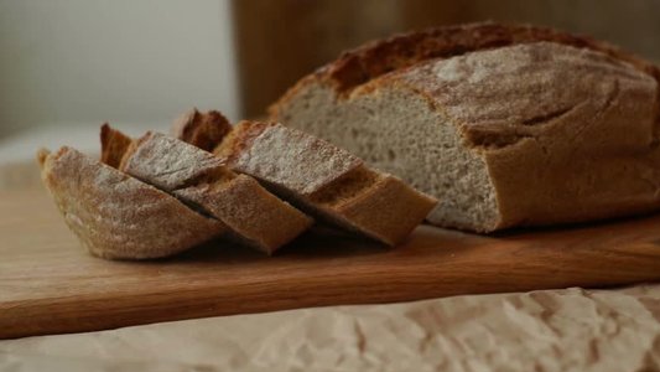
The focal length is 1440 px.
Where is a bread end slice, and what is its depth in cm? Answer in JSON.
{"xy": [119, 211], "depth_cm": 61.1}
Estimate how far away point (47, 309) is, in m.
0.584
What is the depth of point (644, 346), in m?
0.534
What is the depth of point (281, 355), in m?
0.541
